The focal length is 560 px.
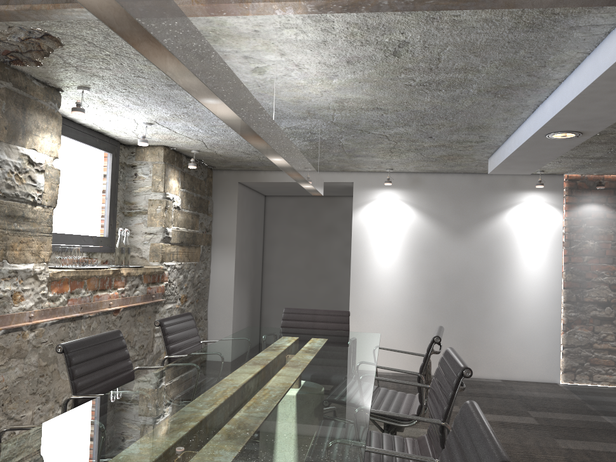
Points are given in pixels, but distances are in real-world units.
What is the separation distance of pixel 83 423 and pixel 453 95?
2536mm

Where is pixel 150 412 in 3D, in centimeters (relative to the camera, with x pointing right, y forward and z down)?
(-48, 174, 56)

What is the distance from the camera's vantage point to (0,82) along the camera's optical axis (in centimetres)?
289

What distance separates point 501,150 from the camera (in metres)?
4.51

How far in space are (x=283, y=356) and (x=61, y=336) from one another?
1.56m

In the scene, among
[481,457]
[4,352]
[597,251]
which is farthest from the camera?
[597,251]

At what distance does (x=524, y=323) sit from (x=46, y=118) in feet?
15.8

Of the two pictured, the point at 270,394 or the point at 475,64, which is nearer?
the point at 270,394

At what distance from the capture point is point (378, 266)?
6.05 m

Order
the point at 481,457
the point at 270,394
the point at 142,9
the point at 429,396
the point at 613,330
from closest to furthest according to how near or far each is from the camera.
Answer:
1. the point at 142,9
2. the point at 481,457
3. the point at 270,394
4. the point at 429,396
5. the point at 613,330

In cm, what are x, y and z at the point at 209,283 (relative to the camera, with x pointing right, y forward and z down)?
(-110, 632, 59)

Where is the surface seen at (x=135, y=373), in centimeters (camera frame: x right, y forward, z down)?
(-138, 450, 114)

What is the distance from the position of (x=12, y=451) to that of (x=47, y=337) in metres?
2.14

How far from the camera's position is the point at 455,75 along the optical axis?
2.86 meters

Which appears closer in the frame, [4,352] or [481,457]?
[481,457]

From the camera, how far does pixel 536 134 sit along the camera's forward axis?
350 centimetres

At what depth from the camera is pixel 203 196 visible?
19.8 feet

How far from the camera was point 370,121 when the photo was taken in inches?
153

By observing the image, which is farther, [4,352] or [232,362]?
[4,352]

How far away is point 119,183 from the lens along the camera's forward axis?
16.2 ft

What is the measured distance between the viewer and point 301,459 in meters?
1.37

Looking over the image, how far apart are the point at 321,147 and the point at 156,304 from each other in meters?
1.96

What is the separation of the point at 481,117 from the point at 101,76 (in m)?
2.33
